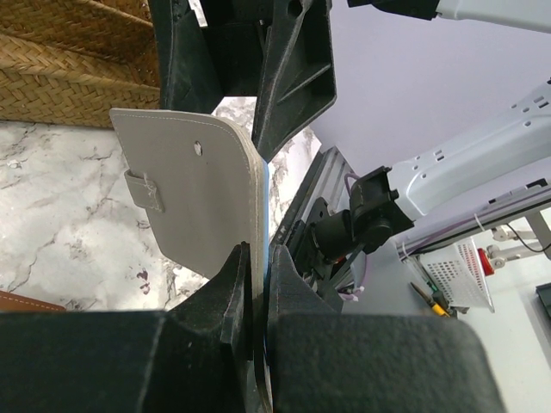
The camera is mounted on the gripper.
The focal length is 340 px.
The difference in camera distance, pixel x=523, y=23 minus pixel x=212, y=121, is 12.7 centimeters.
Relative to the camera, pixel x=117, y=70 sits at a depth of 34.9 centimeters.
The offset in depth of pixel x=328, y=286 relative to pixel x=60, y=182 is 22.6 centimeters.
